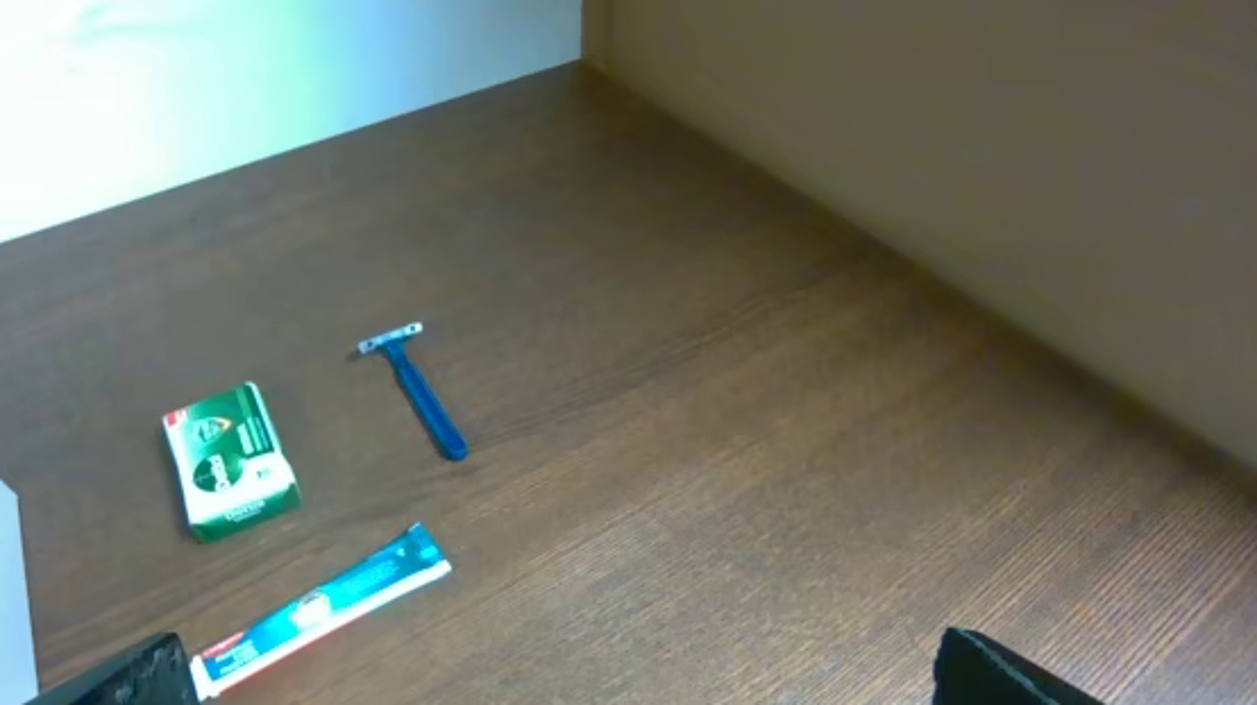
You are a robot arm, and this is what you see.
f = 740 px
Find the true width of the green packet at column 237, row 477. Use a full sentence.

The green packet at column 237, row 477 is roughly 5.5 cm across.

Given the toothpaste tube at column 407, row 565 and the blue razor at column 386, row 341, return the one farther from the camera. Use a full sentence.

Of the toothpaste tube at column 407, row 565 and the blue razor at column 386, row 341, the one sitting further away is the blue razor.

